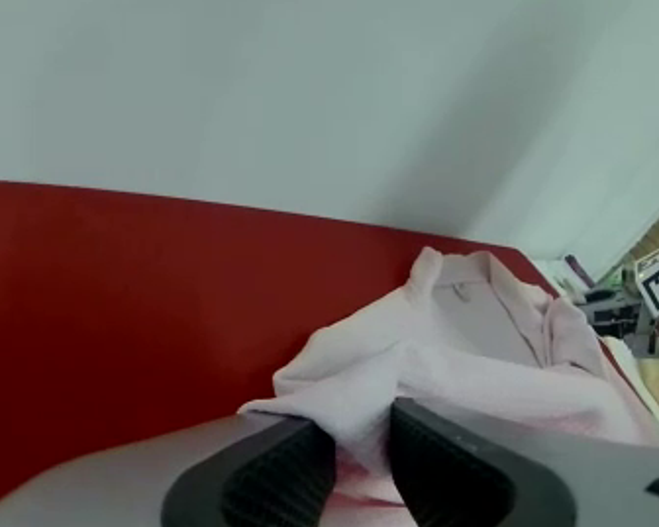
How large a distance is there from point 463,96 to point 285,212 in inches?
7.84

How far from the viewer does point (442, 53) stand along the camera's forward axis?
19.7cm

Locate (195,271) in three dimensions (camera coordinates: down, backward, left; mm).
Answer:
(5, -169, 79)

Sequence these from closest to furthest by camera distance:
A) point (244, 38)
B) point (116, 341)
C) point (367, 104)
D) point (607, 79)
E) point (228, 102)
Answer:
point (116, 341) → point (244, 38) → point (228, 102) → point (367, 104) → point (607, 79)

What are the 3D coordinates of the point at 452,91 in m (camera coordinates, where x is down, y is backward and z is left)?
(-0.156, -0.229, -0.107)

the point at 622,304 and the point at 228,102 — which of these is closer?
the point at 228,102

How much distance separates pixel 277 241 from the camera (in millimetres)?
223

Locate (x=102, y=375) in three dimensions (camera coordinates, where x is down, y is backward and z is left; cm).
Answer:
(4.8, -11.1, 9.9)

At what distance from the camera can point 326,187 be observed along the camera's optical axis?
0.257 meters

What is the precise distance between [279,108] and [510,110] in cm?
26.5

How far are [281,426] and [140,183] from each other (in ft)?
0.586

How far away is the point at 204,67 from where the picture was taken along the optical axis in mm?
149

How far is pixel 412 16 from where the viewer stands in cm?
16.6

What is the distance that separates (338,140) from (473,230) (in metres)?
0.323

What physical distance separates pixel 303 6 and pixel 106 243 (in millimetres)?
176

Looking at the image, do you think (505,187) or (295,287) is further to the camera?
(505,187)

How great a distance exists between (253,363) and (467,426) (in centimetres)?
11.0

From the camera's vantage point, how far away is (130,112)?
14.8cm

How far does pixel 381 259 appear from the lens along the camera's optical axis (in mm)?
279

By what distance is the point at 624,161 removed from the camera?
0.603 m

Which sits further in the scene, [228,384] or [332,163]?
[332,163]

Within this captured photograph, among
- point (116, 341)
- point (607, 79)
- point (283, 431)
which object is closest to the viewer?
point (283, 431)

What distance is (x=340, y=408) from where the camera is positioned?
97 millimetres
